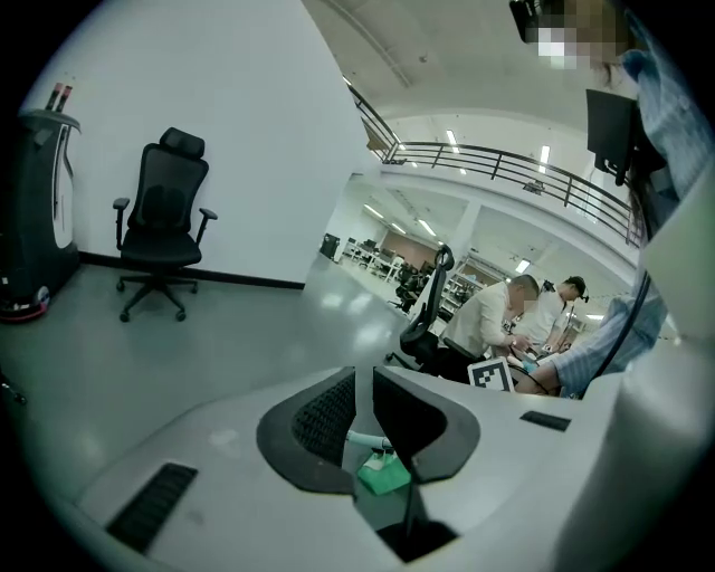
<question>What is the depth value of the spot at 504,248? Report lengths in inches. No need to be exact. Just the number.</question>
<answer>128</answer>
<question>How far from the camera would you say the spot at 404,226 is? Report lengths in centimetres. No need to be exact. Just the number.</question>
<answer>523</answer>
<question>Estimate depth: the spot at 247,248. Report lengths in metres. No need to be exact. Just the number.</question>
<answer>1.48</answer>
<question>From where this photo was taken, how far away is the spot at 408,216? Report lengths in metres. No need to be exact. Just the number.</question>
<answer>4.89</answer>
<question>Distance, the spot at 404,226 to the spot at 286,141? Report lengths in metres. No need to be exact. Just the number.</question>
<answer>4.61</answer>
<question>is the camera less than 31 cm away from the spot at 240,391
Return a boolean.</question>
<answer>false</answer>
